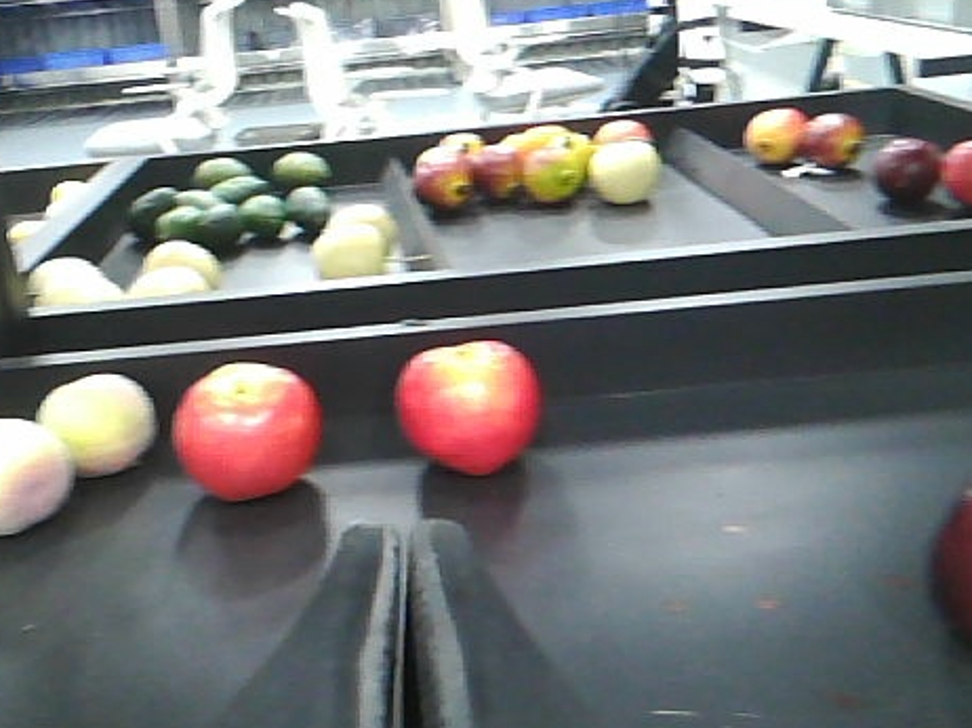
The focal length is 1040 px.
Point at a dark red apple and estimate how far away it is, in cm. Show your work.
Position in the image: (907, 160)
Edges: (907, 137), (907, 203)
Size in the image = 203 - 137 = 66 px
Real size ≈ 7.5 cm
Distance = focal length · real size / size in the image = 1040 · 7.5 / 66 = 118.2 cm
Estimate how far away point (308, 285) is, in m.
0.94
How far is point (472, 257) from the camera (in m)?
1.20
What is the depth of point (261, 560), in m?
0.66
